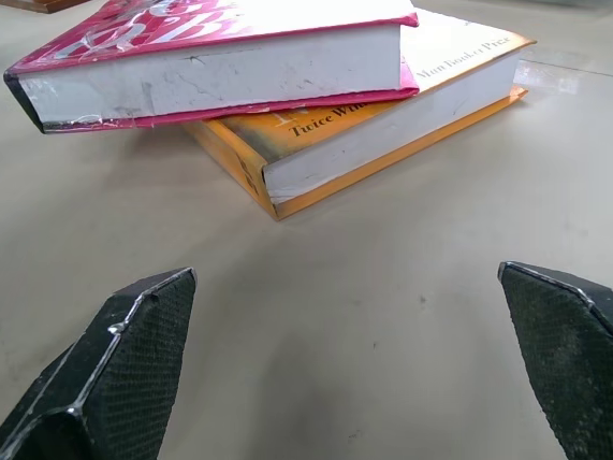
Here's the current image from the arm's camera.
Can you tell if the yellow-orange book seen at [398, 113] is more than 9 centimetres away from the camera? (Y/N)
Y
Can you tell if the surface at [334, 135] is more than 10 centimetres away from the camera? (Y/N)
Y
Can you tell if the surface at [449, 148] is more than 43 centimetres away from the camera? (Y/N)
N
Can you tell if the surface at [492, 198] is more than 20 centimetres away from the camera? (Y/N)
N
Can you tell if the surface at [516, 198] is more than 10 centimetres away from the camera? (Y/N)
Y
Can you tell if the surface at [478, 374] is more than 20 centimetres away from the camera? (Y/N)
N
